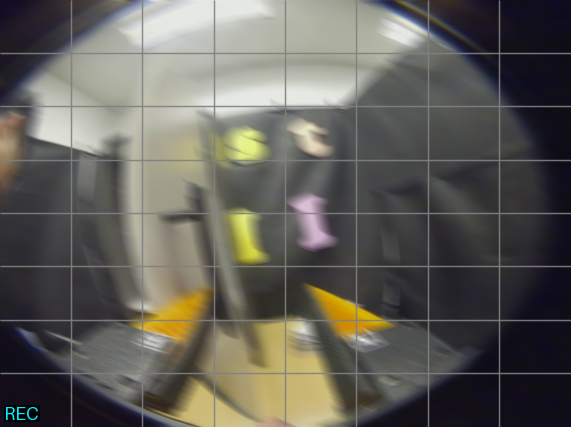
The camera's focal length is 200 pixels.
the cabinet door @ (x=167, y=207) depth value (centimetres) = 11.9
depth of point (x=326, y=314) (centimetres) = 9.3
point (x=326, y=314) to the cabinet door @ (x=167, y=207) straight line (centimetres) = 13.4
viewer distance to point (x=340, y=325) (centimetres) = 8.3
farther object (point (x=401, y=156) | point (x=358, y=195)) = point (x=358, y=195)
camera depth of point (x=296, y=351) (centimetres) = 42.3
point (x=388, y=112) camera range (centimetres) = 61.6
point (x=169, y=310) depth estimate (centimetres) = 7.9
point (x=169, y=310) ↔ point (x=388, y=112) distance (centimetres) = 93.6
